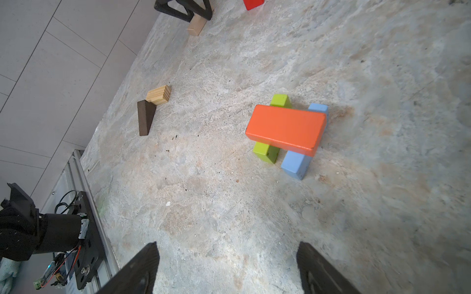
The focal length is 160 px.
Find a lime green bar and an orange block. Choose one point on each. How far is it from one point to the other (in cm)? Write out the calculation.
Lime green bar: at (280, 100), depth: about 16.1 cm
Orange block: at (288, 129), depth: about 13.2 cm
Gap in the image plane: about 3.1 cm
Depth gap = 16.1 - 13.2 = 2.9 cm
Total distance = sqrt(gap in the image plane^2 + depth gap^2) = sqrt(3.1^2 + 2.9^2) = 4.2 cm
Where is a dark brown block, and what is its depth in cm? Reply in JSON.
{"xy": [146, 108], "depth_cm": 32.5}
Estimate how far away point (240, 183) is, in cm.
19.3
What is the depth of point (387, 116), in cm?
13.8
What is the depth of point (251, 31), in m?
0.26
